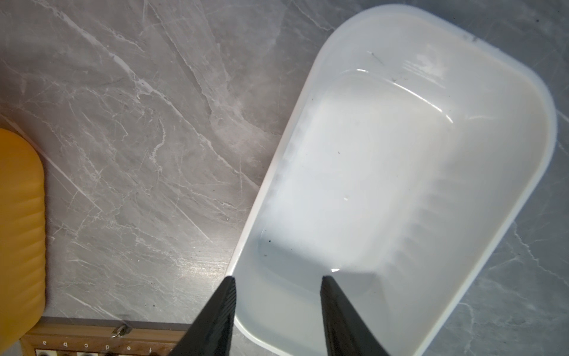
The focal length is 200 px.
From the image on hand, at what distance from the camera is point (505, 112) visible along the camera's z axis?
15.3cm

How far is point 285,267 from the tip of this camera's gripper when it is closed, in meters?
0.131

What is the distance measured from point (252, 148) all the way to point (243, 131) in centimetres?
1.8

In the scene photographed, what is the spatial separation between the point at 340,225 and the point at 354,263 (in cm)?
4.3

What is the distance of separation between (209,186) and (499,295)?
0.328 metres

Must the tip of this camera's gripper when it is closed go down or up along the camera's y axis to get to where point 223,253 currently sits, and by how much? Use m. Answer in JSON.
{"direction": "down", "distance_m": 0.033}

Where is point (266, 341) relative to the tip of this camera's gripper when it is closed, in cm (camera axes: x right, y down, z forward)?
(-0.8, 7.6, 6.7)

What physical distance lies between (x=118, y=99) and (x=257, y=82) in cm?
14.0

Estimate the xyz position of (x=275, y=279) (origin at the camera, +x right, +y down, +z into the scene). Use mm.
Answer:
(-3, 110, 219)

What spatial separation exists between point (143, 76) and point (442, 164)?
11.64 inches

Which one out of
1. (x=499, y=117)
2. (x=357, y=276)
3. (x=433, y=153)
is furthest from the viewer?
(x=357, y=276)

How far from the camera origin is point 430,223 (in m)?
0.183

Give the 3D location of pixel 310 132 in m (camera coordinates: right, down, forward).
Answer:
(0.031, -0.036, 0.191)

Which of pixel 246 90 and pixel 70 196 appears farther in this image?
pixel 70 196

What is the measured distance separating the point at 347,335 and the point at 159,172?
21.2 cm

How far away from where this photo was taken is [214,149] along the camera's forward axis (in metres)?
0.202

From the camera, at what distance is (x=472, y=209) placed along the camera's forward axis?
6.31 inches

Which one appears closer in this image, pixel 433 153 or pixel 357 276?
pixel 433 153

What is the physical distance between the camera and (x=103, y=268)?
0.754ft

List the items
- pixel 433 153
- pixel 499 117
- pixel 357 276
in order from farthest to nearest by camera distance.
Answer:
1. pixel 357 276
2. pixel 433 153
3. pixel 499 117

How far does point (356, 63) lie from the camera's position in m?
0.176

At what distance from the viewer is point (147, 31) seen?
187 millimetres

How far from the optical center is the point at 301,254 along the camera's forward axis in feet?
0.701

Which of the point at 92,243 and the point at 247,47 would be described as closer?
the point at 247,47

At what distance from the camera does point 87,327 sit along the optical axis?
0.240 meters

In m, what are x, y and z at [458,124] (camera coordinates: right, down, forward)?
(0.164, -0.041, 0.182)

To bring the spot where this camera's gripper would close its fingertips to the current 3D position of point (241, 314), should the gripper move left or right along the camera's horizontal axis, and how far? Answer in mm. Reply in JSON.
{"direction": "left", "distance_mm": 28}
